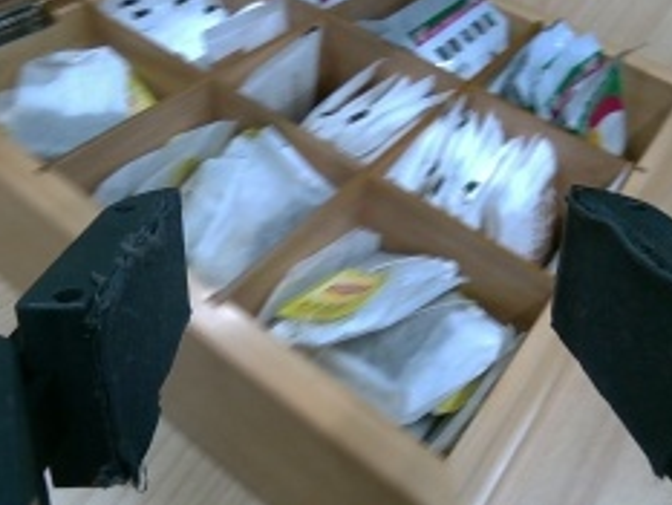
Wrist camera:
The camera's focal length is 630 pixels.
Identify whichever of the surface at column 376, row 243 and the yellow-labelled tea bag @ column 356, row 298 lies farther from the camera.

the surface at column 376, row 243

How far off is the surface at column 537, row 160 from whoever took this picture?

226 mm

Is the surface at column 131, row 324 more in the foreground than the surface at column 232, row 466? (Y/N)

Y

